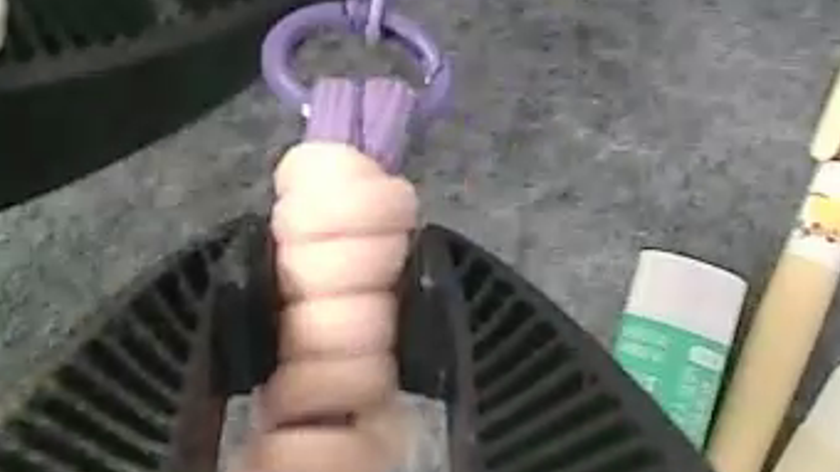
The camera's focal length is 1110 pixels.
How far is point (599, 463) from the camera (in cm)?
9.1
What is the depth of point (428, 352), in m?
0.120
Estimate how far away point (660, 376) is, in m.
0.206
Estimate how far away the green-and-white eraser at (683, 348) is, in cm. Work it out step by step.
Physical size ≈ 2.0 cm
Edge pixels: (615, 329), (725, 360)
Size in pixels = √((725 − 615)² + (360 − 329)²) = 114 px
Depth = focal length × physical size / size in pixels = 1110 × 2.0 / 114 = 19.5 cm
